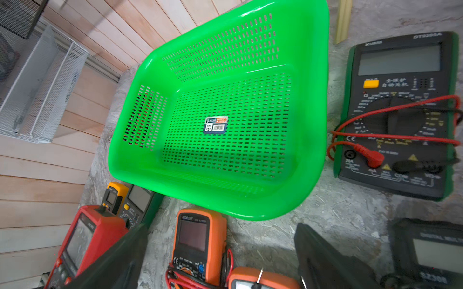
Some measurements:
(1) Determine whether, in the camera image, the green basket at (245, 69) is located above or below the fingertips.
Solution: above
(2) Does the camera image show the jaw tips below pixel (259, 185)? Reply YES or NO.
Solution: YES
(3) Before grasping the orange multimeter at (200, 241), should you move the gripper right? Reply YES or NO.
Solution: NO
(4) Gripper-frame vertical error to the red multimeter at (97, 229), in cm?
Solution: down: 8.3 cm
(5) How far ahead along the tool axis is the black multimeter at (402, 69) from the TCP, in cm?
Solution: 12.8 cm
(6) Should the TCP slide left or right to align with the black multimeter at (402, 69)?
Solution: right
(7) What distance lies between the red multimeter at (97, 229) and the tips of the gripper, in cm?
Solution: 18.2 cm
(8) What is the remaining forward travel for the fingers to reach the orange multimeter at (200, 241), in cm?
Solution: 7.9 cm
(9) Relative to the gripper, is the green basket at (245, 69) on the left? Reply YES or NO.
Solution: NO
